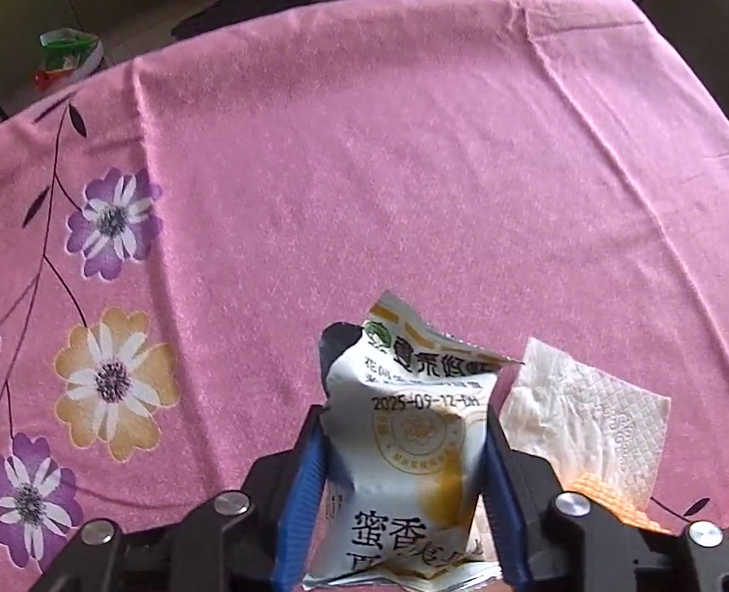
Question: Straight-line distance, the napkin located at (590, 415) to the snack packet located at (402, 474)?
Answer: 5.2 inches

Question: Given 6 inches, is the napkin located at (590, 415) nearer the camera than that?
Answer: no

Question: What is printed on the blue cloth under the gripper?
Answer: The cloth is pink, with flowers printed on it.

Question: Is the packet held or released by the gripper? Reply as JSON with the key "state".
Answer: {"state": "held"}

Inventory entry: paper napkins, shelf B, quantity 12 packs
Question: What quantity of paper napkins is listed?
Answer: The entry lists 12 packs of paper napkins.

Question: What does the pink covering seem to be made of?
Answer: It seems to be made of soft fabric.

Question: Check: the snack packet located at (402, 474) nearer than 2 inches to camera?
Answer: no

